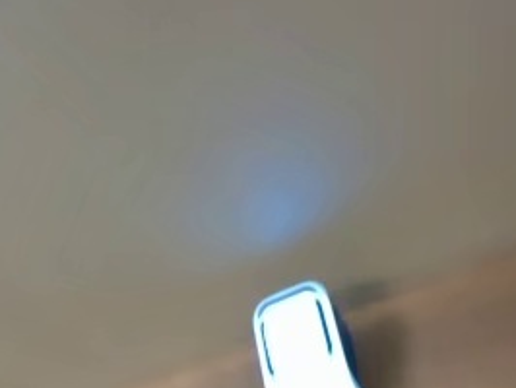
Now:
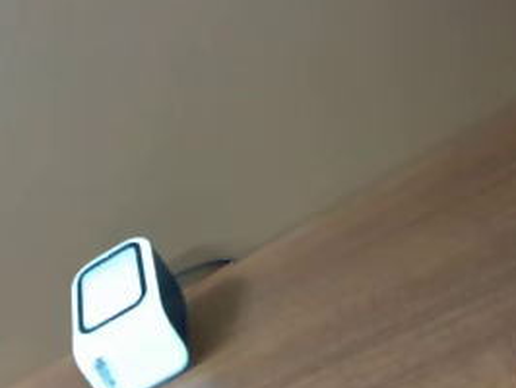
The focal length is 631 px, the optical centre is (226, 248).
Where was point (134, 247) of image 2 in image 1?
[314, 296]
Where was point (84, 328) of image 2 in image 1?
[271, 369]
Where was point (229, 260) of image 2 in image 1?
[385, 292]
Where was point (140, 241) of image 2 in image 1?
[317, 288]
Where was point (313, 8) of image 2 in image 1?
[507, 98]
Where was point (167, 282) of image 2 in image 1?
[345, 336]
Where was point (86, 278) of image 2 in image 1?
[269, 322]
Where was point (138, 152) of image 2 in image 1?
[317, 209]
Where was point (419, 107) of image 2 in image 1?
out of view
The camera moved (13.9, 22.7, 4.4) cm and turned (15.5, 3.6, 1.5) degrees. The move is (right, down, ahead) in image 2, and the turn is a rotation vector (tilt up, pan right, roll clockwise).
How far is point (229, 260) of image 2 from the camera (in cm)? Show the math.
In image 1: (385, 292)
Lens distortion: small
With the camera's turn undone = (385, 292) rotated by (-15.5, -3.6, -1.5) degrees = (354, 465)
Disparity in y = 465 - 260 = 205 px
Pixels from centre = 465 - 248 = 217 px
Depth = (focal length × move down - pixels from centre × move ahead) / disparity = (631 × 22.7 - 217 × 4.4) / 205 = (14323.7 - 954.8) / 205 = 13368.9 / 205 = 65.2 cm
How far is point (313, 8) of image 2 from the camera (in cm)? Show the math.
In image 1: (507, 98)
Lens distortion: small
With the camera's turn undone = (507, 98) rotated by (-15.5, -3.6, -1.5) degrees = (452, 267)
Disparity in y = 267 - 8 = 259 px
Pixels from centre = 267 - 248 = 19 px
Depth = (focal length × move down - pixels from centre × move ahead) / disparity = (631 × 22.7 - 19 × 4.4) / 259 = (14323.7 - 83.6) / 259 = 14240.1 / 259 = 55.0 cm
